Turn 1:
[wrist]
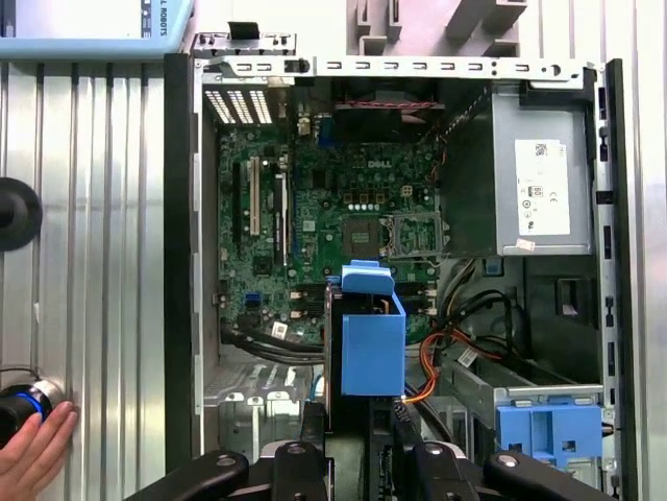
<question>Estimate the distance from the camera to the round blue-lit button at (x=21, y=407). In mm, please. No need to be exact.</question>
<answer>about 424 millimeters</answer>
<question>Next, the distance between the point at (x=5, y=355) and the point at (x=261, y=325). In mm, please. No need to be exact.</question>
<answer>about 295 millimeters</answer>
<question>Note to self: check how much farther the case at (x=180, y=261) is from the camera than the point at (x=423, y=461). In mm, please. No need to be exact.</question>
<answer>about 201 millimeters</answer>
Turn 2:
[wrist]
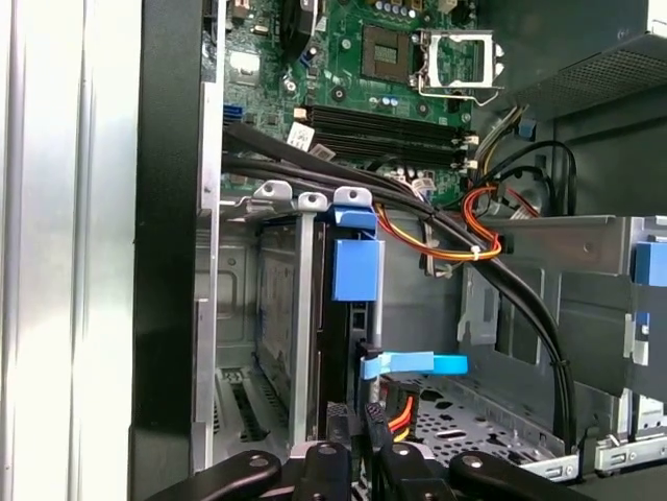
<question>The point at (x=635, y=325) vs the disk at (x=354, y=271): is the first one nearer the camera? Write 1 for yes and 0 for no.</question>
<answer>0</answer>
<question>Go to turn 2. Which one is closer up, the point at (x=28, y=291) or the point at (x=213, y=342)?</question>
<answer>the point at (x=213, y=342)</answer>
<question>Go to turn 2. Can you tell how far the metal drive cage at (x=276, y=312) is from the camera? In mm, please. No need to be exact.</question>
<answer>about 251 millimeters</answer>
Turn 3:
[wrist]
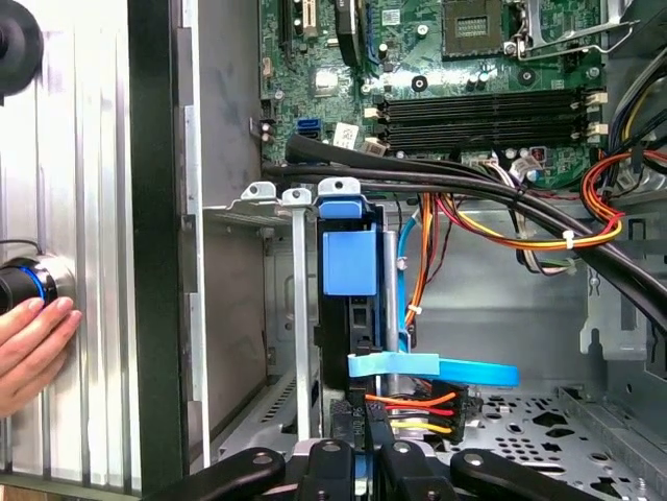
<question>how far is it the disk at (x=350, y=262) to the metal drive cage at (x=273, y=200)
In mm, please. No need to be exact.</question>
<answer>about 43 millimeters</answer>
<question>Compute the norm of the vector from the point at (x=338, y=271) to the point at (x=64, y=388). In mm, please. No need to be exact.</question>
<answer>about 336 millimeters</answer>
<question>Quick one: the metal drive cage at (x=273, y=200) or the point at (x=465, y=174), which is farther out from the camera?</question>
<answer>the point at (x=465, y=174)</answer>
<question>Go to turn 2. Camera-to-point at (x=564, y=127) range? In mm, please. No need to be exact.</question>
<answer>about 392 millimeters</answer>
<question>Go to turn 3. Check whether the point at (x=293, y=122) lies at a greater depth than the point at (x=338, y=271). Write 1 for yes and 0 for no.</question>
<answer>1</answer>
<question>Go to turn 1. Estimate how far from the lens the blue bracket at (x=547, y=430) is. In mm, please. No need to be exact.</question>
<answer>about 319 millimeters</answer>
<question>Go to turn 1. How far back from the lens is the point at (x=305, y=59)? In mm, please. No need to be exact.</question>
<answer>about 312 millimeters</answer>
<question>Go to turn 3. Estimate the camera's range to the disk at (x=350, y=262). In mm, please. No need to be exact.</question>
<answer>about 168 millimeters</answer>
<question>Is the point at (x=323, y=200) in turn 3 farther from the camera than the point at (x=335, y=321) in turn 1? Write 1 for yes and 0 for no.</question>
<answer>1</answer>
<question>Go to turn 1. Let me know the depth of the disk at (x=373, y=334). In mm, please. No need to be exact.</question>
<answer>about 122 millimeters</answer>
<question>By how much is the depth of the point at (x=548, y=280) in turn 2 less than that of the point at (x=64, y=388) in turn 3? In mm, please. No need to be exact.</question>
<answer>87 millimeters</answer>
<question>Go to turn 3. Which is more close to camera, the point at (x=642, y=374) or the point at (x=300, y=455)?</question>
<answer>the point at (x=300, y=455)</answer>
